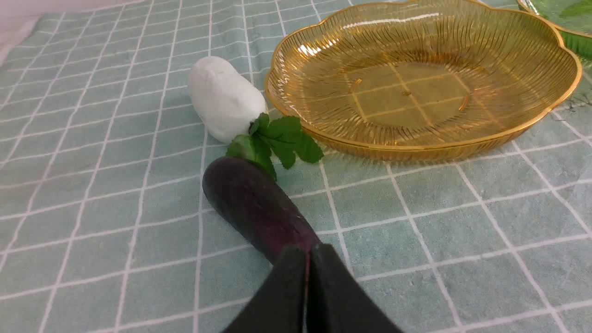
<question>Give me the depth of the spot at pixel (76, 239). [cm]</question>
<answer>30.4 cm from the camera.</answer>
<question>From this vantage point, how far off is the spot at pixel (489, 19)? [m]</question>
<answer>It's roughly 0.399 m from the lens.</answer>
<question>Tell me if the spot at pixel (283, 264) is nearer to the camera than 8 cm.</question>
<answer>No.</answer>
